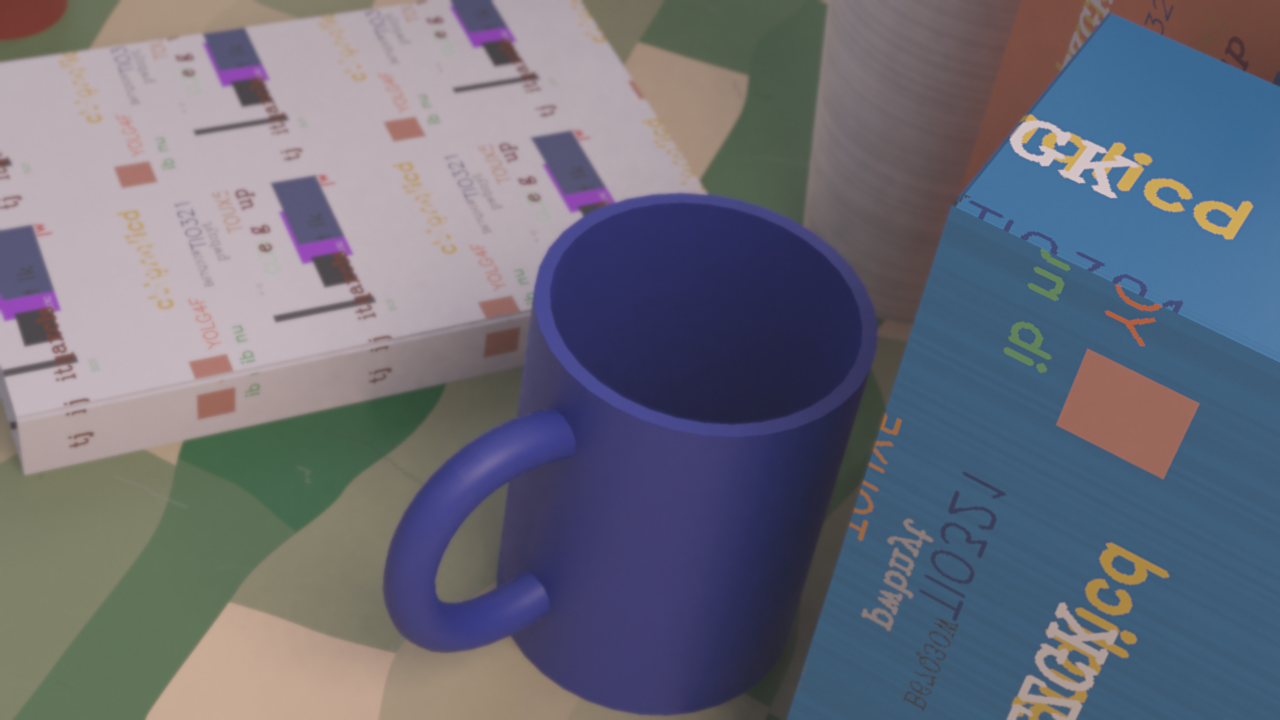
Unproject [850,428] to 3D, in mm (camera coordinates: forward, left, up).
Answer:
(386, -40, -13)

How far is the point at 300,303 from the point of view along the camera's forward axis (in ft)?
1.529

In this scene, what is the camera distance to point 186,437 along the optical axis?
1.496ft

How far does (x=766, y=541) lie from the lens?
0.387m

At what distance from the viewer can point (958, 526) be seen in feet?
1.060

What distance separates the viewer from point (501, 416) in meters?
0.474

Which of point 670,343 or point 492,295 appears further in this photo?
point 492,295

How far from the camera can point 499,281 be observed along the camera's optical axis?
1.574 feet

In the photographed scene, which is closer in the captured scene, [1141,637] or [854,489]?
[1141,637]

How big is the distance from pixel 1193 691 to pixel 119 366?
24.4 cm

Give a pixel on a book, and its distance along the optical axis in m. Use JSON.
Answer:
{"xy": [296, 213], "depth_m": 0.487}

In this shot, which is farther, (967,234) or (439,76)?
(439,76)

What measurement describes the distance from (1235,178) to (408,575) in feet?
0.533

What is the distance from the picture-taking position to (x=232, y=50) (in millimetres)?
528

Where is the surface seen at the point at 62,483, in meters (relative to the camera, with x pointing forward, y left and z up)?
(0.443, 0.127, -0.027)

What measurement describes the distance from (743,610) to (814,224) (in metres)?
0.144

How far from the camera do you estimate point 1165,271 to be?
0.922 feet
